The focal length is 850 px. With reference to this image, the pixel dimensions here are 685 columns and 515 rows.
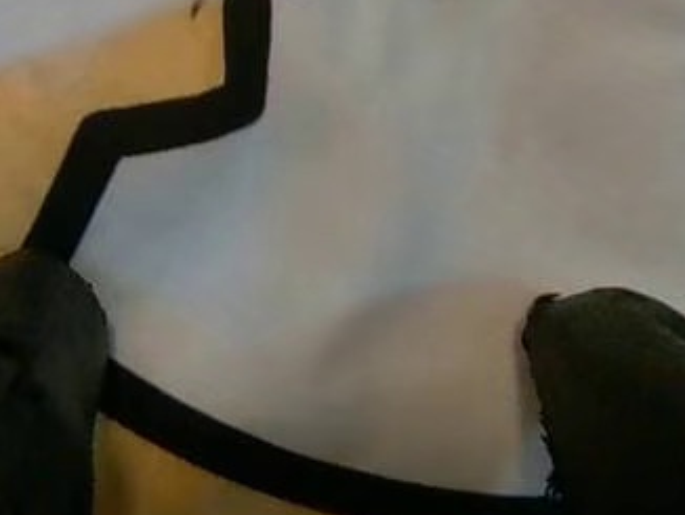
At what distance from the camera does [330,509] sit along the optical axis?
10.1 cm

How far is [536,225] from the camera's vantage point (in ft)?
0.369

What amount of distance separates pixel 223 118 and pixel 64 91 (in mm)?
20

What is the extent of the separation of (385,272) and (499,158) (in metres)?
0.022

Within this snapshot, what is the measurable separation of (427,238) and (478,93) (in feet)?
0.068

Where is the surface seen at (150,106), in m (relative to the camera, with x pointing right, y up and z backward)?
(-0.023, 0.018, -0.101)

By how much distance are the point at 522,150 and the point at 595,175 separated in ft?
0.033

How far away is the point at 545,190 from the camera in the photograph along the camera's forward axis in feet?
0.376

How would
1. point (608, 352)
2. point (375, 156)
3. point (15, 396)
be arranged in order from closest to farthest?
point (15, 396) → point (608, 352) → point (375, 156)

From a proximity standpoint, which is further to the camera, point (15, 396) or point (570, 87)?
point (570, 87)

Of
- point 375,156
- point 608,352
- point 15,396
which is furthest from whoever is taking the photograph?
point 375,156

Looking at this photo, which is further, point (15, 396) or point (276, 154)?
point (276, 154)

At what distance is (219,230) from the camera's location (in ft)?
0.339

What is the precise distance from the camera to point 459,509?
0.342ft

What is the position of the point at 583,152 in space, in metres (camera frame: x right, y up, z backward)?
(0.031, 0.014, -0.115)

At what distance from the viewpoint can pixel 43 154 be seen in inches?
3.90

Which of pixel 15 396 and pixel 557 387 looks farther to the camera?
pixel 557 387

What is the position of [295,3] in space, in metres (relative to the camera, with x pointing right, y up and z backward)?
(-0.006, 0.033, -0.111)

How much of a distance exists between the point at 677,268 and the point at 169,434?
69 mm

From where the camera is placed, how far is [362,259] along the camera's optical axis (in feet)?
0.351

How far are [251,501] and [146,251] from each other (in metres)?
0.032

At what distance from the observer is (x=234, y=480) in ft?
0.326

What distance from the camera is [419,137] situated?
11.2 cm
